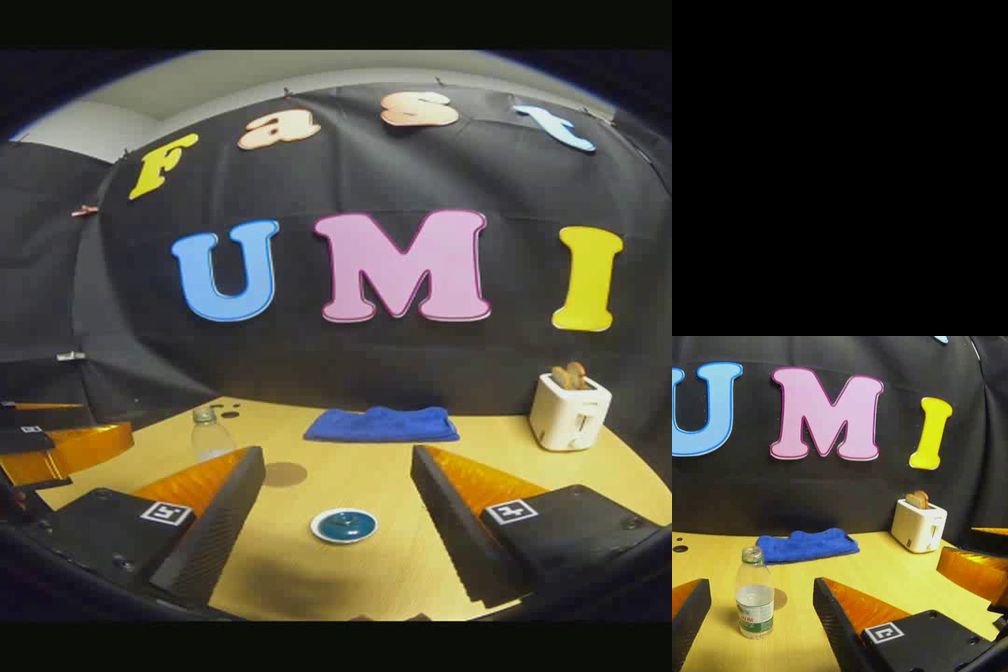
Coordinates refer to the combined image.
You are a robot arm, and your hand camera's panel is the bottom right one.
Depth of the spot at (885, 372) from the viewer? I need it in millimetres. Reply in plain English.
The camera sees the spot at (885, 372) at a depth of 606 mm.
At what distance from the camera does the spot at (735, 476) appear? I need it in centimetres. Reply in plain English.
The z-distance from the camera to the spot at (735, 476) is 56.6 cm.
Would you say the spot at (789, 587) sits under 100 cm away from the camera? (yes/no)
yes
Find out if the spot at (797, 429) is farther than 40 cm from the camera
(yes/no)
yes
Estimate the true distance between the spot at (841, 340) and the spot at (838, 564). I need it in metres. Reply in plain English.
The estimated distance from the spot at (838, 564) to the spot at (841, 340) is 0.786 m.
